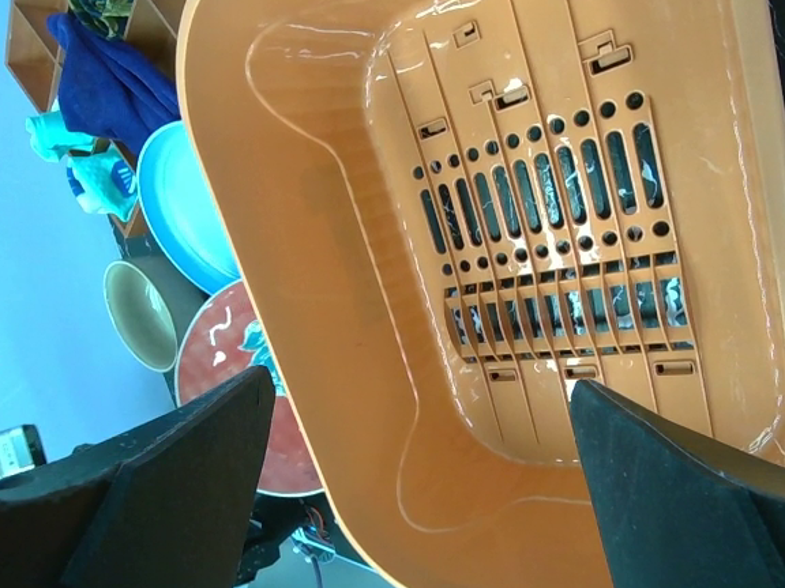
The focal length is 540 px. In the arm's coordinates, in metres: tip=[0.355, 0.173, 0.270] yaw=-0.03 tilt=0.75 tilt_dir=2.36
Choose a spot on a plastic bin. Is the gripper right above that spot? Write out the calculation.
Plastic bin: at (494, 195)
Where the gripper would land: (633, 228)
Offset right in the picture: about -0.096 m
Offset up in the picture: about 0.012 m
Picture right, in the arm's axes = (cos(yaw), sin(yaw)) = (cos(-0.03), sin(-0.03)) = (1.000, -0.030)
Picture up, in the arm's axes = (-sin(yaw), cos(yaw)) = (0.030, 1.000)
Move = offset right * picture right + offset up * picture up = -0.096 * (1.000, -0.030) + 0.012 * (0.030, 1.000) = (-0.096, 0.015) m
New position = tip + move = (0.355, 0.173) + (-0.096, 0.015) = (0.259, 0.188) m
Length of the move = sqrt((-0.096)^2 + 0.015^2) = 0.097 m
Lined up (within 0.02 m)? 0.097 >= 0.02, so no
